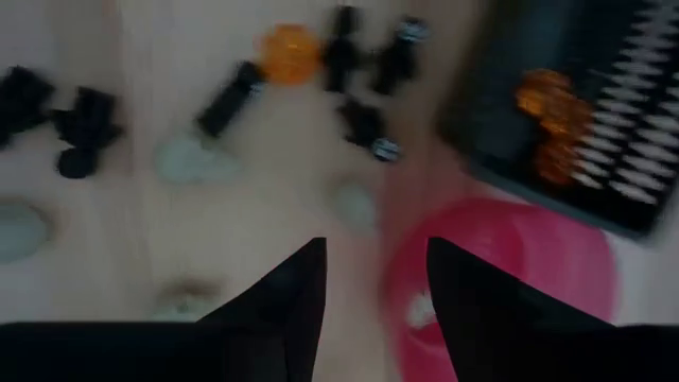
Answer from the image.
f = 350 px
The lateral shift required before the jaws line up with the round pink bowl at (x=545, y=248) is 104mm to the right.
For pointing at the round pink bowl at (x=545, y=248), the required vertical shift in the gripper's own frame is down.
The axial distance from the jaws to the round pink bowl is 75mm.
